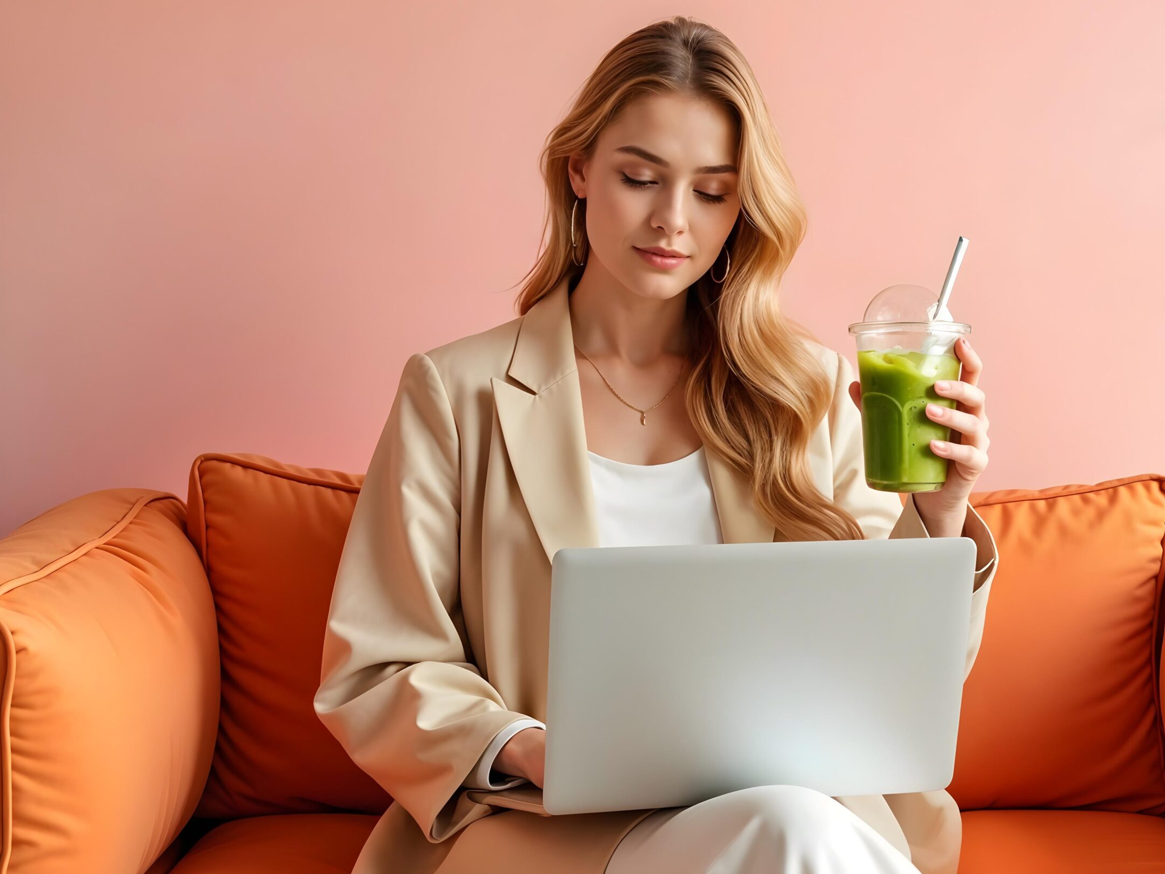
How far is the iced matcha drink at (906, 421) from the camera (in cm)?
132.2
